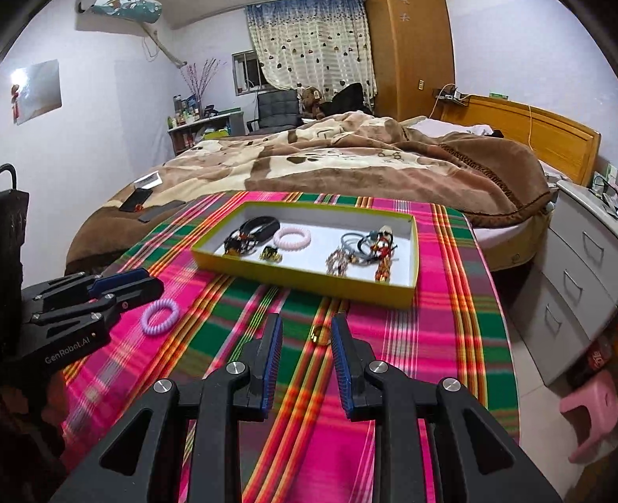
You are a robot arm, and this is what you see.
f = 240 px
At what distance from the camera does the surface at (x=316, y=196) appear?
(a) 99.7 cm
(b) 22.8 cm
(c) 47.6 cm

c

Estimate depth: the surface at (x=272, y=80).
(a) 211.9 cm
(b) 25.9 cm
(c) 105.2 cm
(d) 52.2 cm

a

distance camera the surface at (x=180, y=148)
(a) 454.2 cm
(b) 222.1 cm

b

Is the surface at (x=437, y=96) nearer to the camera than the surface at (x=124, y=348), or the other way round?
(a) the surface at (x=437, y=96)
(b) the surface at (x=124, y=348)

b

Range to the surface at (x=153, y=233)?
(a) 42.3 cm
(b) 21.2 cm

a

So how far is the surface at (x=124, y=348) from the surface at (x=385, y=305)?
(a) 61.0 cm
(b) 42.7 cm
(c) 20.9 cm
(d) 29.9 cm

d

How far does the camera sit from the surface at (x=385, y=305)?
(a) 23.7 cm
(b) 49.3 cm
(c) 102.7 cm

a

